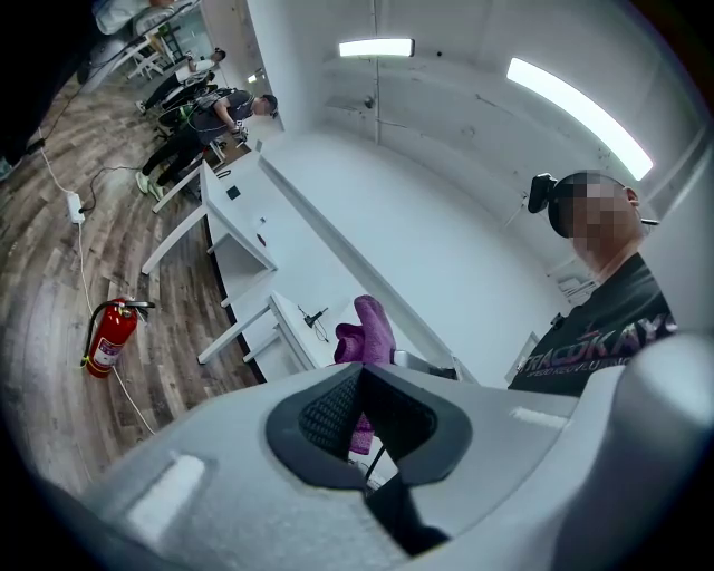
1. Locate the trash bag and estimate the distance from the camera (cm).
Not visible
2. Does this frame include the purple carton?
No
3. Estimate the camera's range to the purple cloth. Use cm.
16
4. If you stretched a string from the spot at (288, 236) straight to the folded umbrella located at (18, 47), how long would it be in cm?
No folded umbrella in view
